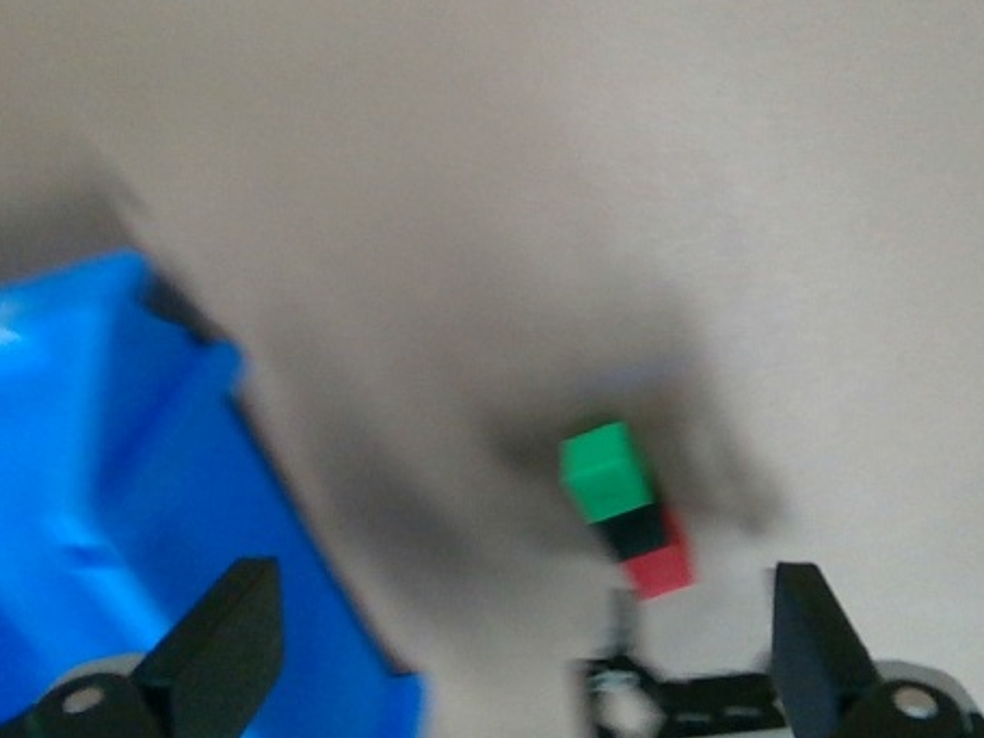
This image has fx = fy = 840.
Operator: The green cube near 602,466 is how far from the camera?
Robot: 37.9 centimetres
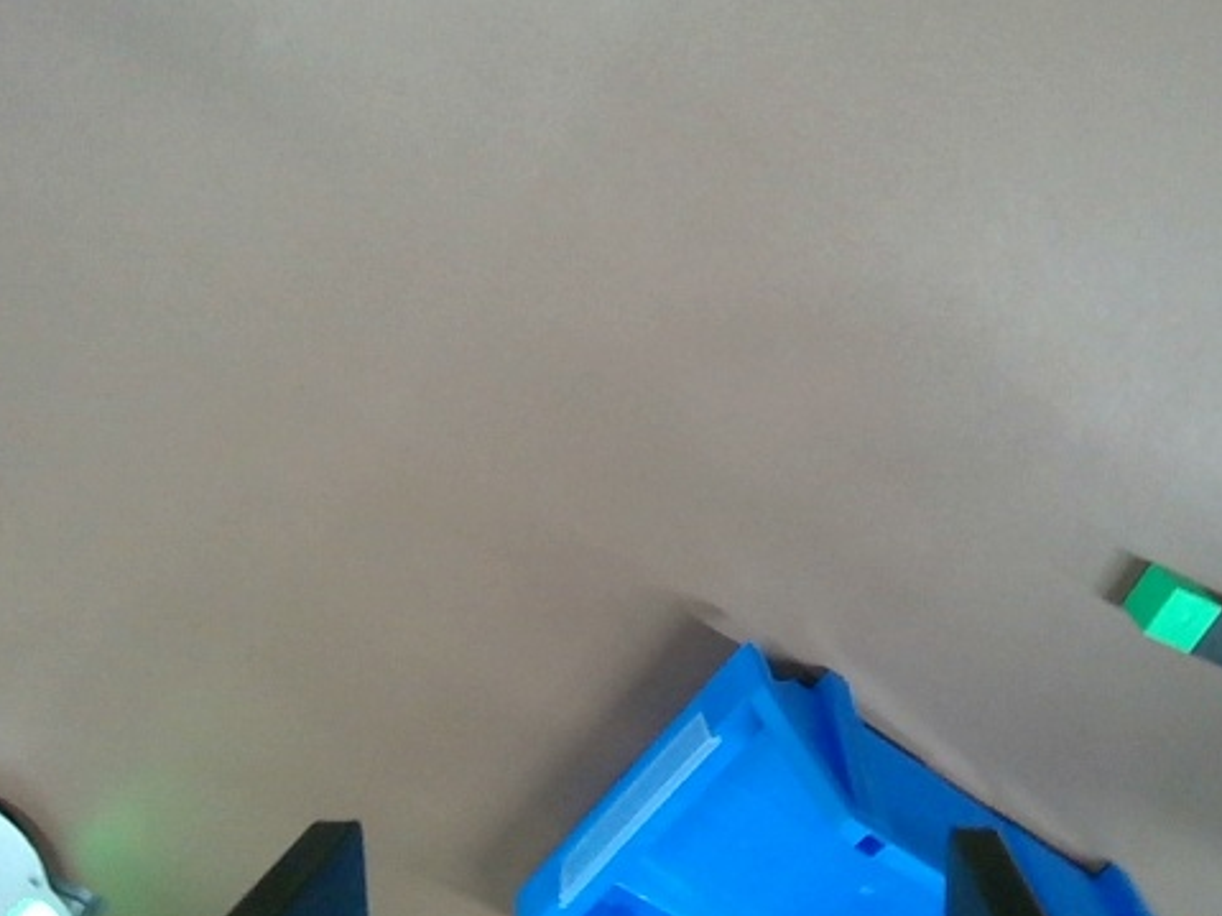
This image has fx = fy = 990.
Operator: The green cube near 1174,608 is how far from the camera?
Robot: 53.6 centimetres
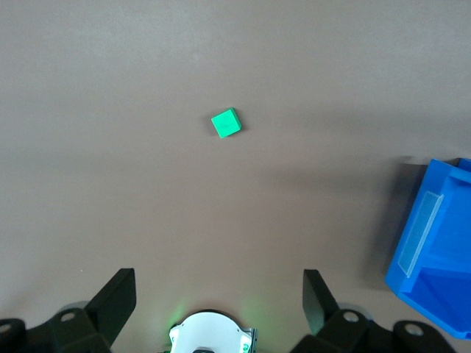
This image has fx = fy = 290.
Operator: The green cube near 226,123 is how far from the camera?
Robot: 44.5 centimetres
